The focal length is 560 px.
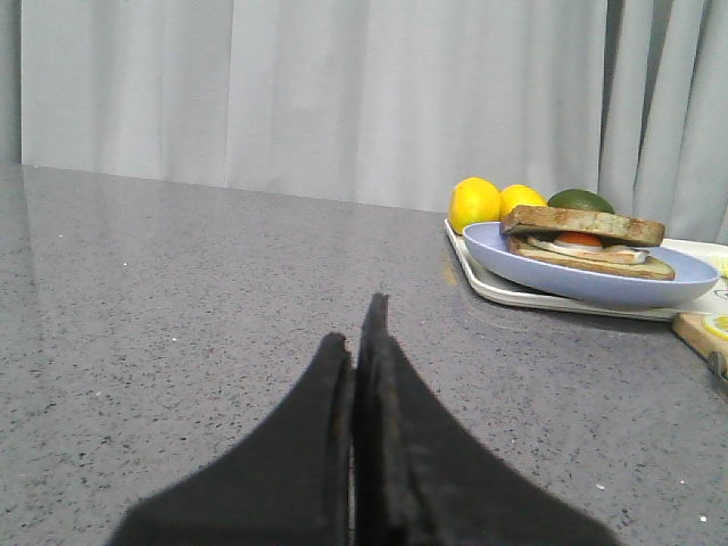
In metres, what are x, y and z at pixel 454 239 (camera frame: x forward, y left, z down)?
(0.620, -0.099, -0.009)

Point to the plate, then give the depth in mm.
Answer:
[592, 279], 429 mm

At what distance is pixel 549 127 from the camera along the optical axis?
0.77m

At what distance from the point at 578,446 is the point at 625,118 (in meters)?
0.58

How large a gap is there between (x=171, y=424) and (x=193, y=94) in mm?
589

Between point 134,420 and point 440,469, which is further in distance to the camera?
point 134,420

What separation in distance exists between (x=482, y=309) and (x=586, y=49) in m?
0.45

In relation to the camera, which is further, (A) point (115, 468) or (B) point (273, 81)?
(B) point (273, 81)

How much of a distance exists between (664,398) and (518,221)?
0.21 m

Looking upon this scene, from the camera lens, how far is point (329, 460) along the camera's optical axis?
72mm

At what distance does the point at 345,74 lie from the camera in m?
0.76

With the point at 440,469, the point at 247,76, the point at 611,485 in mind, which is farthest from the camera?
the point at 247,76

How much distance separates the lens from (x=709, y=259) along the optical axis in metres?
0.68

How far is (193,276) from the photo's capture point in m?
0.47

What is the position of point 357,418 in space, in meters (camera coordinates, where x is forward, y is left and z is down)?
(0.109, 0.001, 0.033)

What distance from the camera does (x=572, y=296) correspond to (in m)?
0.45

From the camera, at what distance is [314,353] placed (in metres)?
0.36

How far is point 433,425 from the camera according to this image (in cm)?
8.2

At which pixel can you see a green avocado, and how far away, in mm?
(579, 200), 662 mm
